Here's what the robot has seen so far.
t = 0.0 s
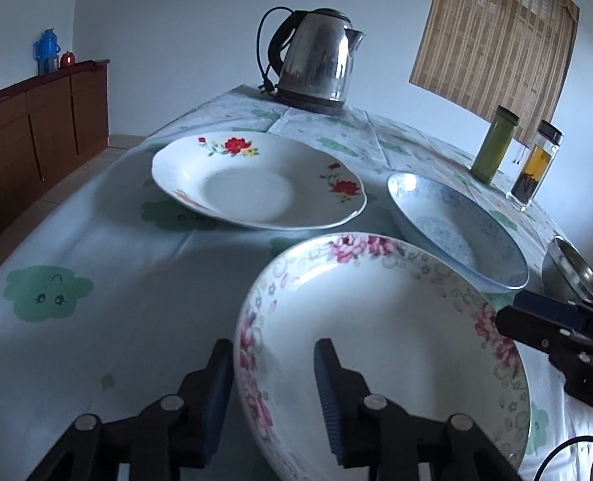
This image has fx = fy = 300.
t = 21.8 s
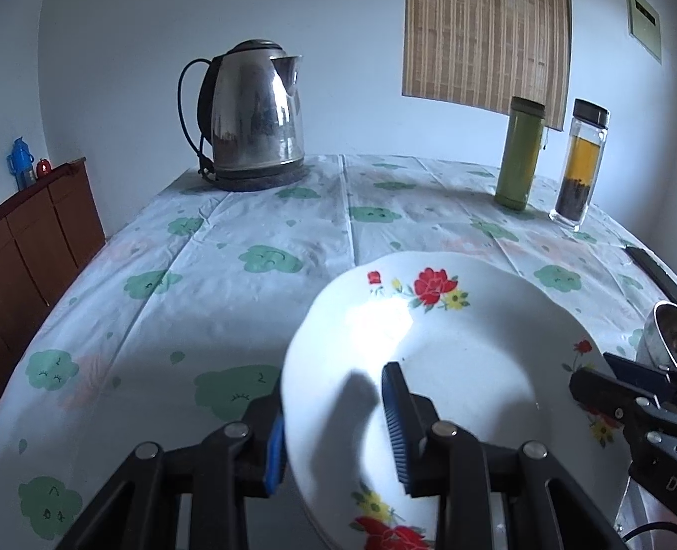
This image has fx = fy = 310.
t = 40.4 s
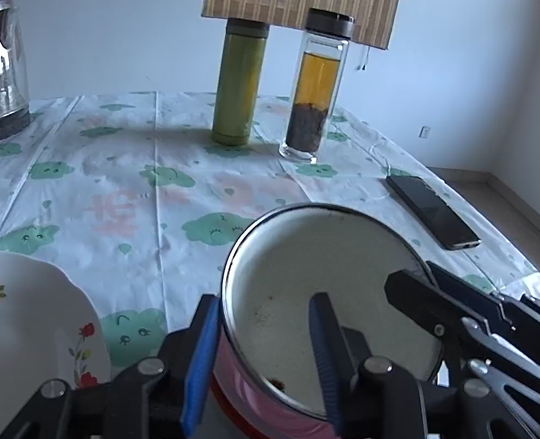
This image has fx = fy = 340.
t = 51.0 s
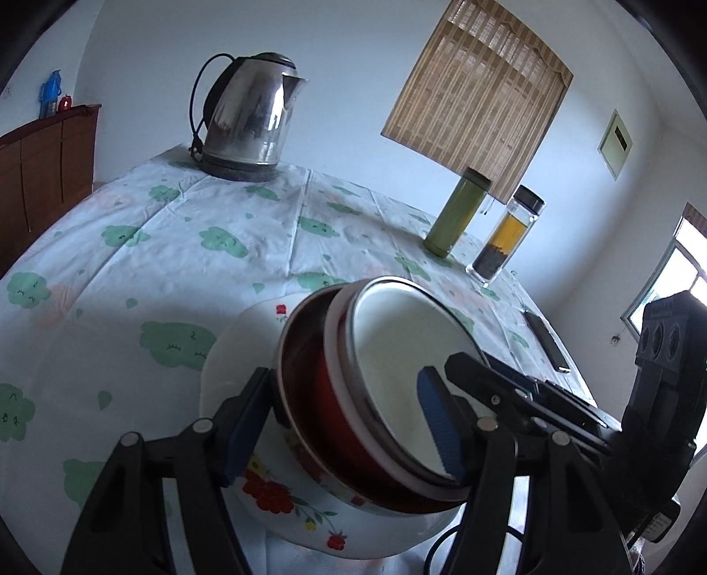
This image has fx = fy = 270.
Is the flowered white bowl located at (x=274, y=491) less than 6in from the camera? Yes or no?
yes

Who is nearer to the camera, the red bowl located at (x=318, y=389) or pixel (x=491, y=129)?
the red bowl located at (x=318, y=389)

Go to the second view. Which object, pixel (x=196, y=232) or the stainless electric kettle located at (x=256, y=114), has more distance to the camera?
the stainless electric kettle located at (x=256, y=114)

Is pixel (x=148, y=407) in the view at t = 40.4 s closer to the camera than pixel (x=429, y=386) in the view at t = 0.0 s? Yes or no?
yes

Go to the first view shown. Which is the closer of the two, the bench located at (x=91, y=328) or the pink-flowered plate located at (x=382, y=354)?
the bench

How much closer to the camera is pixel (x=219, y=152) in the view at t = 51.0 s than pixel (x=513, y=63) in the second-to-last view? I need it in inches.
68.8in

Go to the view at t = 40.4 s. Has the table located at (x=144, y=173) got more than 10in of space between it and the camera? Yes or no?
yes

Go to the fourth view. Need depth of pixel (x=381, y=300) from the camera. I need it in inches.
6.2in

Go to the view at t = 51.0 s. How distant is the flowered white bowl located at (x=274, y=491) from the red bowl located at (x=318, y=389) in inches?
2.2in

